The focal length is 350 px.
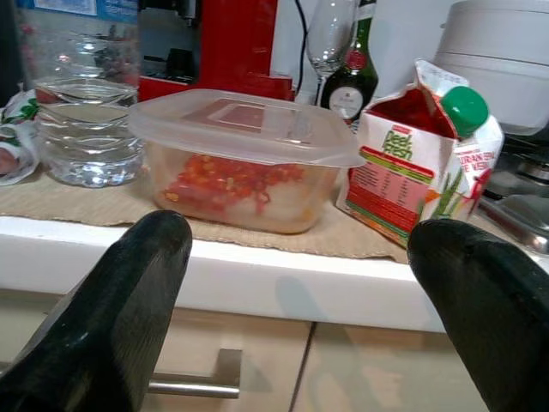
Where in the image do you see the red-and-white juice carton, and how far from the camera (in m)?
(425, 163), 0.184 m

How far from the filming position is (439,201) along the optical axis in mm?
186

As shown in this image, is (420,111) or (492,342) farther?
(420,111)

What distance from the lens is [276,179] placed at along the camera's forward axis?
188 millimetres

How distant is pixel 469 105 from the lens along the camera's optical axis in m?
0.183

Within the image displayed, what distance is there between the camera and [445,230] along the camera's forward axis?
0.284 ft

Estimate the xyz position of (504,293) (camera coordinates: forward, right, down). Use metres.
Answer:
(0.065, 0.044, 0.018)

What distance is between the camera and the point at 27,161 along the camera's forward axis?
8.54 inches

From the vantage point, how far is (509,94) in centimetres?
45.7

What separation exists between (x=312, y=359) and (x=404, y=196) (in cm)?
11.1

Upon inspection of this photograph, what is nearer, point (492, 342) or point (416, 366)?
point (492, 342)

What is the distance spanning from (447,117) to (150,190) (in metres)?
0.184

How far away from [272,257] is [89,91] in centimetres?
14.3

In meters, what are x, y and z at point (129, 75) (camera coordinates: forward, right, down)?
(0.214, -0.090, -0.079)

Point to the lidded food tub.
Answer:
(244, 158)

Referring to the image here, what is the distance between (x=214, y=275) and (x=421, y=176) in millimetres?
123

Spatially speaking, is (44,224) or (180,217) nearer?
(180,217)

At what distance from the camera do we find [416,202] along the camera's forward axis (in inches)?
7.50

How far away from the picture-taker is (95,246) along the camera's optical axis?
17.1cm
